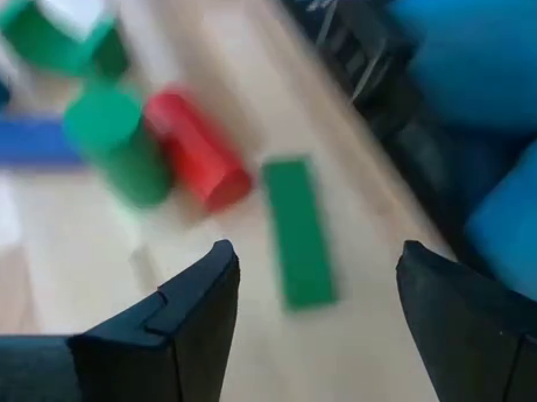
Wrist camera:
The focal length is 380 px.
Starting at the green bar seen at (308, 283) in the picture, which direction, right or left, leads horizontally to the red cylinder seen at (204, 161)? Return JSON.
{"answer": "left"}

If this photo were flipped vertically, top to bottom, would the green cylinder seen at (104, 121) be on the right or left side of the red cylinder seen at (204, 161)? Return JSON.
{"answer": "left"}

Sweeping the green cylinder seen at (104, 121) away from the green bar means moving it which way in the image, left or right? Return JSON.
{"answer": "left"}

